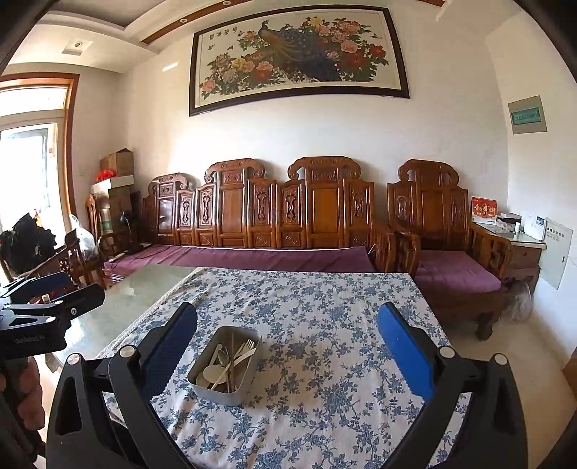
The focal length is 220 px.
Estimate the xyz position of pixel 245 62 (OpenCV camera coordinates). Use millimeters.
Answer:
(-346, -1497, 1367)

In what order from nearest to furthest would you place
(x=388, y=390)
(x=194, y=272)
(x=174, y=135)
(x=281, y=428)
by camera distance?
(x=281, y=428) < (x=388, y=390) < (x=194, y=272) < (x=174, y=135)

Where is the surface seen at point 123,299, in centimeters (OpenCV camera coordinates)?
(-70.4, 23.9, 74.4)

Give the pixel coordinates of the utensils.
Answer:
[224,362]

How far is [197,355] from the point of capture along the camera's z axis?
0.500 meters

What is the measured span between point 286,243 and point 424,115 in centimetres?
147.6

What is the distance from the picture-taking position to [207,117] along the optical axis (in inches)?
62.88

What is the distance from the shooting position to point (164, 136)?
1.721 metres

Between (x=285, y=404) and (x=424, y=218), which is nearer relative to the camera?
(x=285, y=404)

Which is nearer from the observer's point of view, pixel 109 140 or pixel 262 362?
pixel 262 362

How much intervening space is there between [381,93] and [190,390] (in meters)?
1.921

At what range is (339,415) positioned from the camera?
0.330 metres

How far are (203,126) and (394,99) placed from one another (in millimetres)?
1569

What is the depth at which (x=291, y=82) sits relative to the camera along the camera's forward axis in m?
1.371

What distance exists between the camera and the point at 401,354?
85 millimetres

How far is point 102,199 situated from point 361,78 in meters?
2.499

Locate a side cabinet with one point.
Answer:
(522, 248)

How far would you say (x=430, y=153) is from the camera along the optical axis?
4.347 feet

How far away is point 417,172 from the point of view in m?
1.359
